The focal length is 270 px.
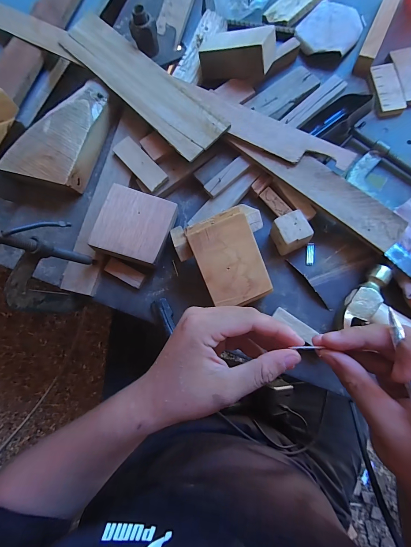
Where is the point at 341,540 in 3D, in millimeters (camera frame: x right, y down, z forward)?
(126, 246, 244)

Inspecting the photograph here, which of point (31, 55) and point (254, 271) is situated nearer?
point (254, 271)

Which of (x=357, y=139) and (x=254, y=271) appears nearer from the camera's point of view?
(x=254, y=271)

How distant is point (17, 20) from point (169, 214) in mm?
447

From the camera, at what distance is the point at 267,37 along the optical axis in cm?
36.6

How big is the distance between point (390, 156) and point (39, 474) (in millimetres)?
548

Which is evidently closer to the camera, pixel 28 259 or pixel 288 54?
pixel 28 259

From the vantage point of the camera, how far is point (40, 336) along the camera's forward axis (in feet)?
3.385

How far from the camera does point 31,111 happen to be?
44.8cm

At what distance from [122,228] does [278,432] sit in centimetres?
40.8

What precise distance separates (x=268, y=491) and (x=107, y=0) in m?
0.812

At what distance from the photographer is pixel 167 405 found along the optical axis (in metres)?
0.205

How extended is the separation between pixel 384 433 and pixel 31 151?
1.621 ft

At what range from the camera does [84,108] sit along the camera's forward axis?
1.271ft

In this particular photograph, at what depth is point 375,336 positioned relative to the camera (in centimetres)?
18.7

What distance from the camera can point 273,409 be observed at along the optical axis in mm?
453

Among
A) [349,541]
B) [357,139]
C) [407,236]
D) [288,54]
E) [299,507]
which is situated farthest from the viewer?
[288,54]

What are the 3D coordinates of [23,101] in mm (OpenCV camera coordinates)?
(-293, -276, 437)

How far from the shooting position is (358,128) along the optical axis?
0.380m

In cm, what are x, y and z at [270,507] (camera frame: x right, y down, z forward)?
(6.1, 22.2, 25.1)

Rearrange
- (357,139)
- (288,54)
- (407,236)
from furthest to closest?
(288,54)
(357,139)
(407,236)

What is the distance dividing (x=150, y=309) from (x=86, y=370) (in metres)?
0.802

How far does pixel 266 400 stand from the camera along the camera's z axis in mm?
459
